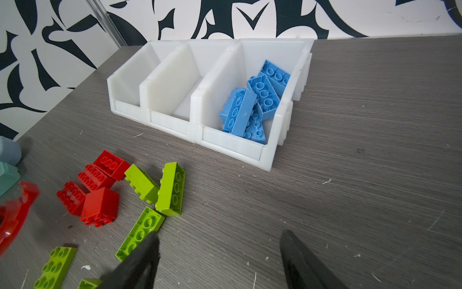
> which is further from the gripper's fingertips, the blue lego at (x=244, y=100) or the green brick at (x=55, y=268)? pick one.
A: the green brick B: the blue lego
A: the green brick
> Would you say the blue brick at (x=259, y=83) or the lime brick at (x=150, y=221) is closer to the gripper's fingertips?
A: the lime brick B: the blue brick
A: the lime brick
